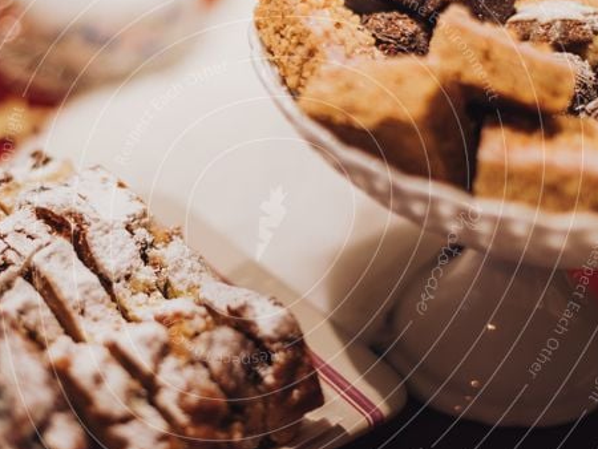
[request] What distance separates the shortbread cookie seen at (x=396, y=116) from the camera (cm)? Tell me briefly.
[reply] Roughly 39.3 cm from the viewpoint.
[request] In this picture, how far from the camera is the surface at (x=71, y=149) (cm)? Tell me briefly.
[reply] About 45.6 cm.
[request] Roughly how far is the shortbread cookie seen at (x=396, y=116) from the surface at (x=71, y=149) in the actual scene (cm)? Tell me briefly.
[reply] 13.3 cm or so.
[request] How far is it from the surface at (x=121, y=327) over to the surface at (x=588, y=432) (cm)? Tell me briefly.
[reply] It's about 16.7 cm.
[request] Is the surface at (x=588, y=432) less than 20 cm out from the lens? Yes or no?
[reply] no
